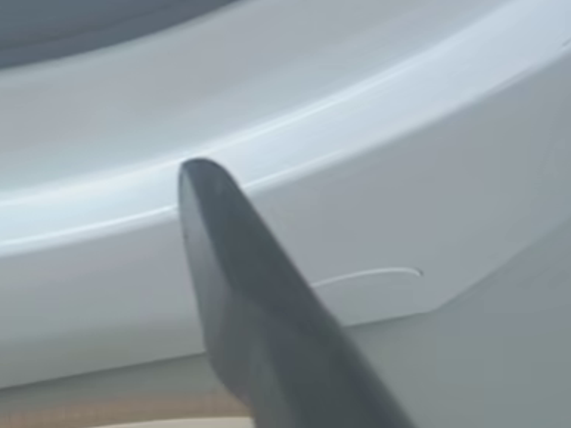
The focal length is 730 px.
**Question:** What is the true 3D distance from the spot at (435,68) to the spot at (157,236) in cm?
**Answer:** Around 11.1 centimetres

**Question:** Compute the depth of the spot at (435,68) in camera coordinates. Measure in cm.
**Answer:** Around 25.7 centimetres

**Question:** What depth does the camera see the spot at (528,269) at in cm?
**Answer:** Around 61.5 centimetres

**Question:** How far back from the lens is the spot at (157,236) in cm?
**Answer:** Around 27.1 centimetres

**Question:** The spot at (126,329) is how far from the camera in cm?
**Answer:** Around 34.8 centimetres

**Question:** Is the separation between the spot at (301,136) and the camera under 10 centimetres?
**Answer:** No

